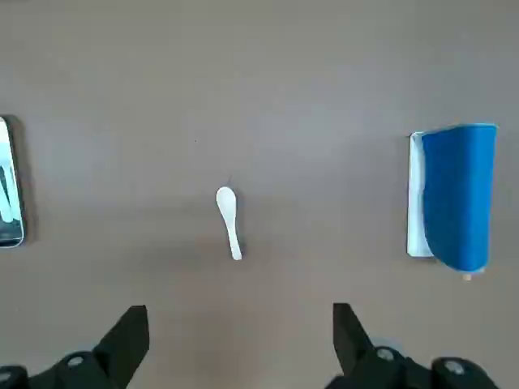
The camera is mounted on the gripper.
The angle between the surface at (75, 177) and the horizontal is 0°.
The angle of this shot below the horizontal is 84°.
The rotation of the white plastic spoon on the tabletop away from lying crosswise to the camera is 86°.
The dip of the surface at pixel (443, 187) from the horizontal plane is 87°.
